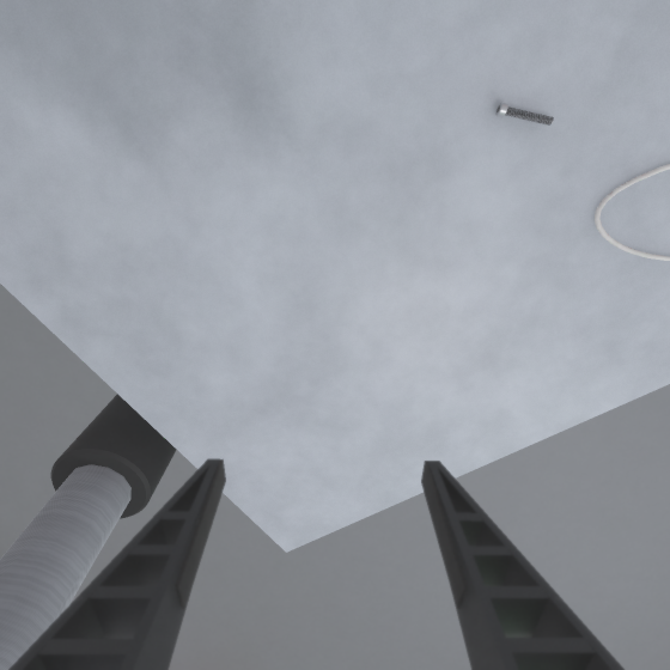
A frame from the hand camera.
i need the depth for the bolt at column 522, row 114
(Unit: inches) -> Around 9.2 in.
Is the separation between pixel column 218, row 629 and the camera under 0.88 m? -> No
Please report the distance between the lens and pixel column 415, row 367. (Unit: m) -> About 0.317 m.
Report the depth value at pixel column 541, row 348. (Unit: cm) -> I'd estimate 31.0 cm.
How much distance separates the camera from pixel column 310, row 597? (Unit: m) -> Around 2.002 m.
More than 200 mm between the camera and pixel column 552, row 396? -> Yes
